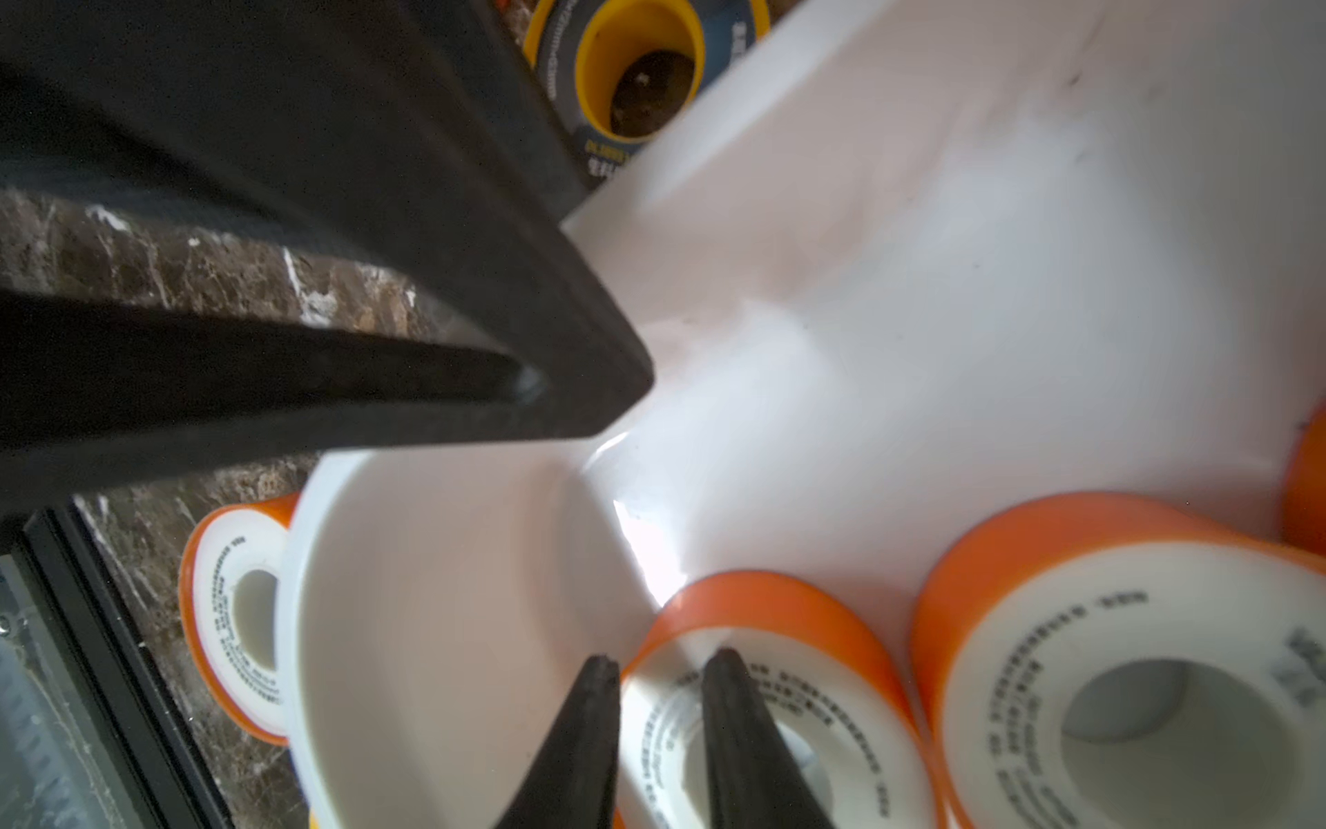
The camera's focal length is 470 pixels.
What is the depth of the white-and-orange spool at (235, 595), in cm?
15.1
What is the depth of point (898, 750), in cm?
8.9
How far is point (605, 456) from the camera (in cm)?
12.6
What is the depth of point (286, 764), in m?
0.186
